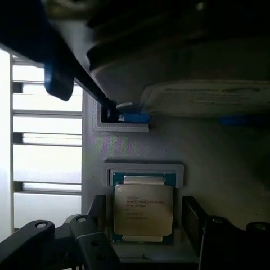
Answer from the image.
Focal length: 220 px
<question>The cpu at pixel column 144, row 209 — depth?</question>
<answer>15.1 centimetres.</answer>
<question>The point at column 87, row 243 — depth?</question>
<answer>7.9 centimetres.</answer>
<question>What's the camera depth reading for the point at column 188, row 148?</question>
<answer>16.4 centimetres.</answer>
